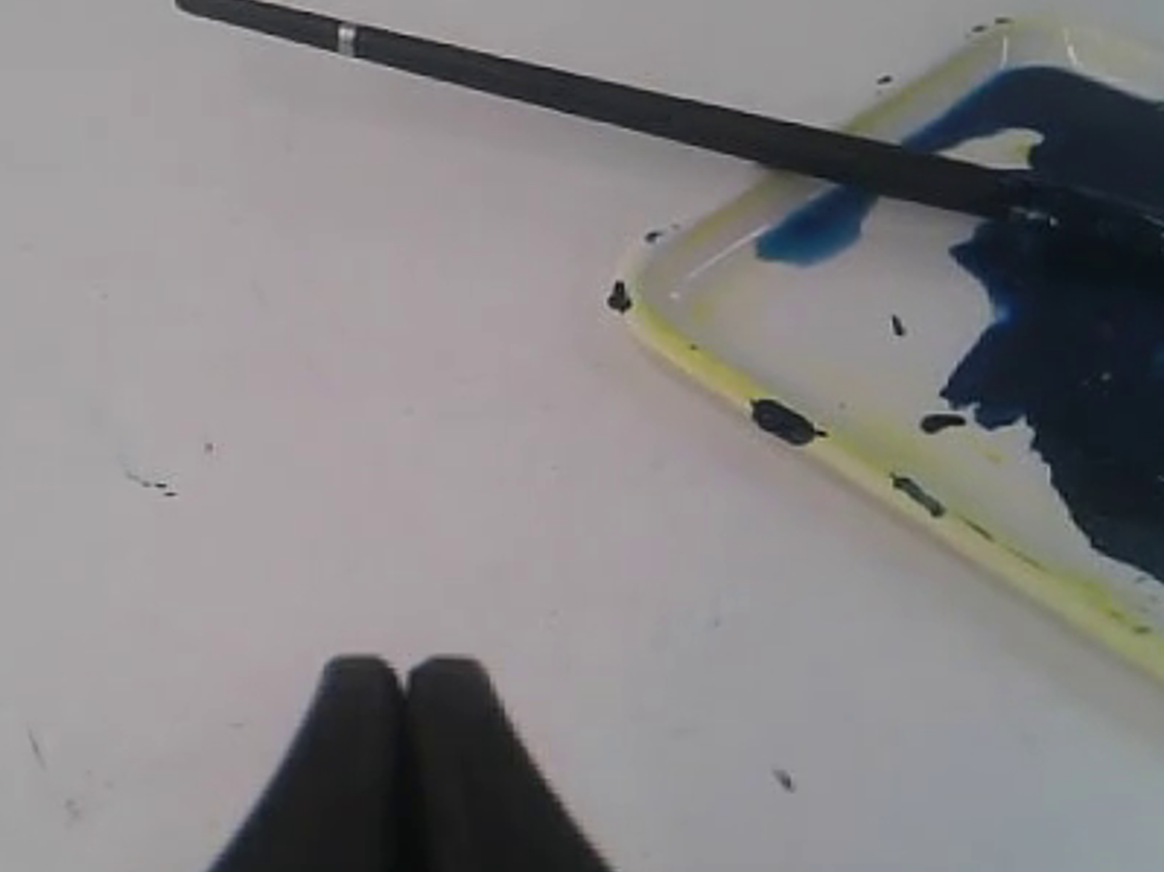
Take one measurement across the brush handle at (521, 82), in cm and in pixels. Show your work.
Actual size ~ 24.7 cm
Edge pixels: (175, 0), (1018, 201)
Apparent size = sqrt((1018 - 175)**2 + (201 - 0)**2) = 867 px
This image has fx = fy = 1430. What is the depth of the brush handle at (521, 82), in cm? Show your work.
Distance = focal length * actual size / apparent size = 1430 * 24.7 / 867 = 40.7 cm
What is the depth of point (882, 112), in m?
0.393
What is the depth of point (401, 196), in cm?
39.8
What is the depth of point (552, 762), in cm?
26.3
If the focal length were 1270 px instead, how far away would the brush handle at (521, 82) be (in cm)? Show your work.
Distance = focal length * actual size / apparent size = 1270 * 24.7 / 867 = 36.2 cm
